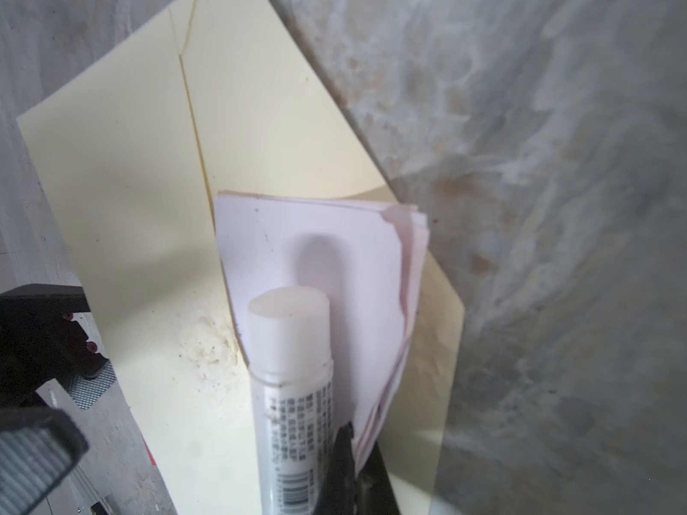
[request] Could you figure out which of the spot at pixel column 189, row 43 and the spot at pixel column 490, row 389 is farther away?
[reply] the spot at pixel column 189, row 43
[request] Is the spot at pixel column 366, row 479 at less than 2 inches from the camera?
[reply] nope
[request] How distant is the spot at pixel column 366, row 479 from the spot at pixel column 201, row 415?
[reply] 4.3 inches
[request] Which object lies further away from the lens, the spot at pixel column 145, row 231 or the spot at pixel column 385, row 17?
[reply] the spot at pixel column 145, row 231
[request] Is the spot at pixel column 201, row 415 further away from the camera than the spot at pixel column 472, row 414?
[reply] yep
